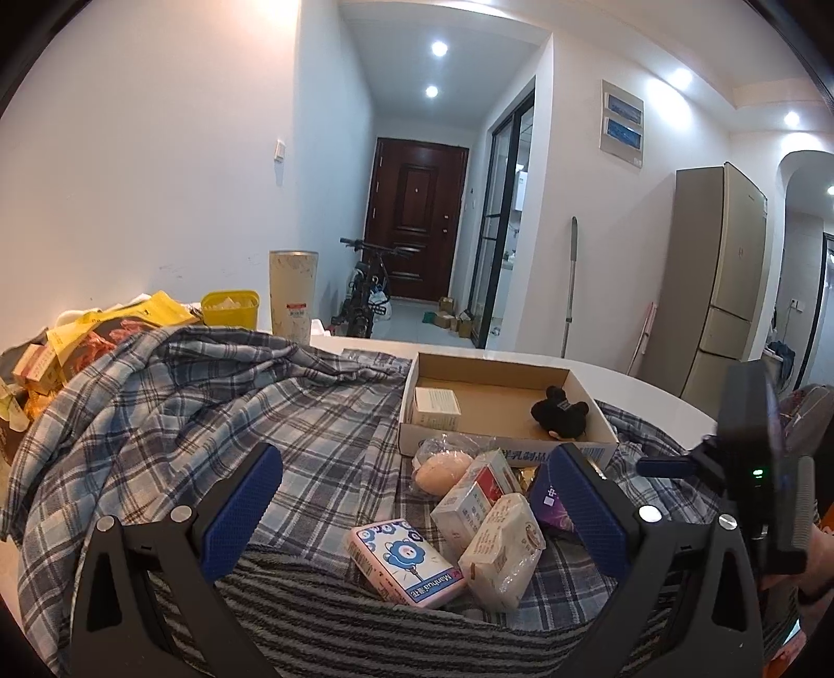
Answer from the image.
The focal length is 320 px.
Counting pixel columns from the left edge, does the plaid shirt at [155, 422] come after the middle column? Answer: no
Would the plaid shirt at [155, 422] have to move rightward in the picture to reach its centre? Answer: yes
